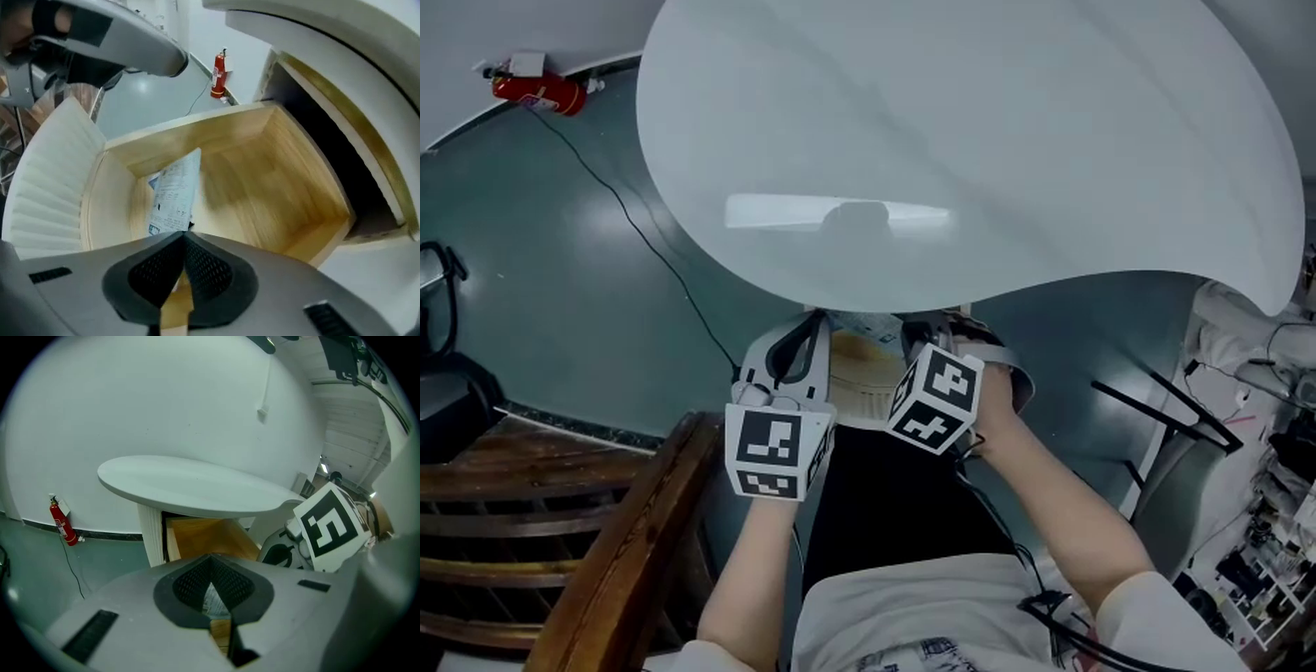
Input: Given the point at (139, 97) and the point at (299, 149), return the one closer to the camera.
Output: The point at (299, 149)
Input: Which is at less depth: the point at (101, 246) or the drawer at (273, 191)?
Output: The point at (101, 246)
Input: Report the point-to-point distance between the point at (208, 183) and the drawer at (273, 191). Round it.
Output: Approx. 13 cm
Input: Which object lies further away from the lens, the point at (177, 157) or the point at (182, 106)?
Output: The point at (182, 106)
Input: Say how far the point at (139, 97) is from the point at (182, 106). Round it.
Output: Approx. 55 cm
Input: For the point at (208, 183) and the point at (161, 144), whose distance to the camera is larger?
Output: The point at (208, 183)
